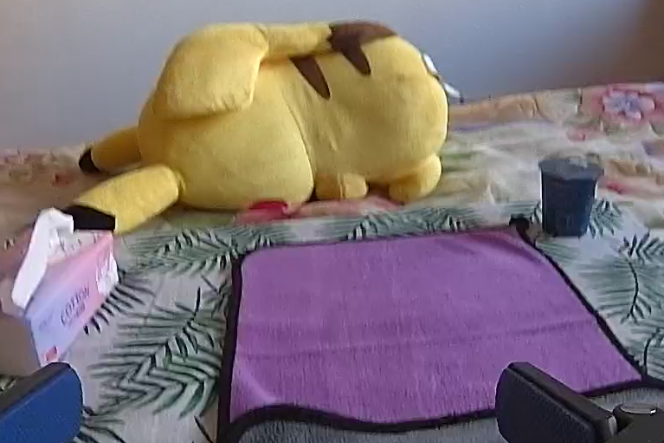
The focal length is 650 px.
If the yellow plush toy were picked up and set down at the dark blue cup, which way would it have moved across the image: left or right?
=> Right.
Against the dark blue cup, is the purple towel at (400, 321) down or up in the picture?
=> Down.
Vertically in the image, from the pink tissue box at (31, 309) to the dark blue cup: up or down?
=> Up.
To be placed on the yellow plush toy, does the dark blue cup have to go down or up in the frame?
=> Up.
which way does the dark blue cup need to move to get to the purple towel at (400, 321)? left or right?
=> Left.
